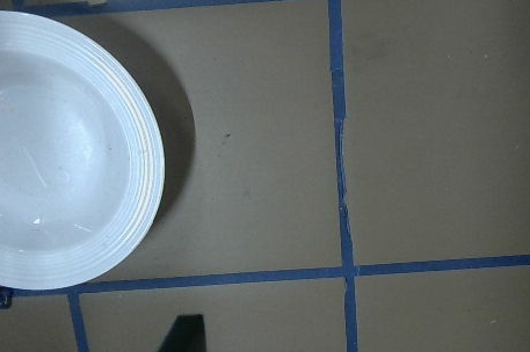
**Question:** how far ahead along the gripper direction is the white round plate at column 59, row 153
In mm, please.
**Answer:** Around 279 mm forward.

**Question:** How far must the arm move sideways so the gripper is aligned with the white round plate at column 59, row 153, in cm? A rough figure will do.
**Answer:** Maybe 23 cm to the left.

